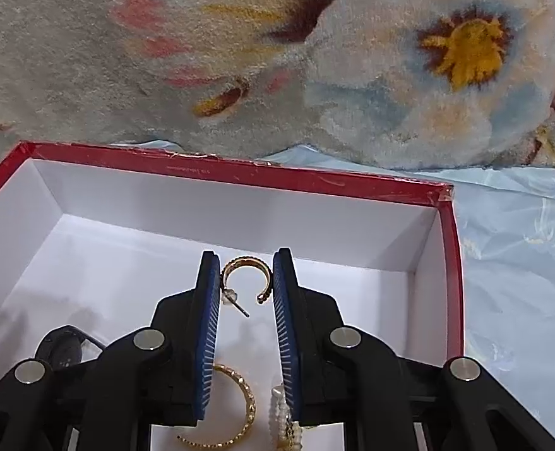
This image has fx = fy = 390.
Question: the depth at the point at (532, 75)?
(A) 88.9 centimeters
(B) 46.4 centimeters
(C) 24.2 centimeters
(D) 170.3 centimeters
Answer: C

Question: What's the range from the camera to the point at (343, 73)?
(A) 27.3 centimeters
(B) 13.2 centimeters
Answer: A

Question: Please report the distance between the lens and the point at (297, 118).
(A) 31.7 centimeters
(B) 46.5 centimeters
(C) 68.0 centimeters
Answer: A

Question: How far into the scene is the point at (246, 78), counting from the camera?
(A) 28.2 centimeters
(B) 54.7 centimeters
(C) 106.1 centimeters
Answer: A

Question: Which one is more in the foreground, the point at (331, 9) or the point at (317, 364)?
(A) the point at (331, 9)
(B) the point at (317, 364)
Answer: B

